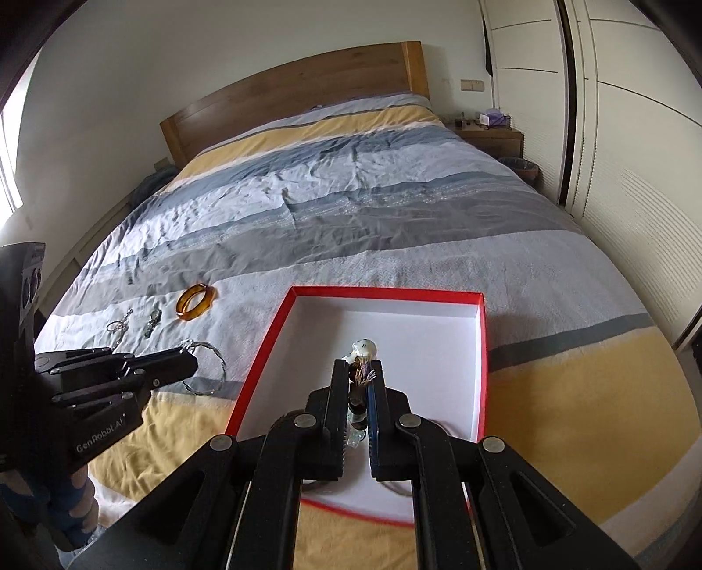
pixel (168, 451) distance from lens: 8.5 inches
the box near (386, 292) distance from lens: 10.7 inches
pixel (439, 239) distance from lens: 14.5 inches
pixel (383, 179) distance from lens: 23.1 inches
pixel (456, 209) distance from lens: 16.8 inches
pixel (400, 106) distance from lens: 43.4 inches
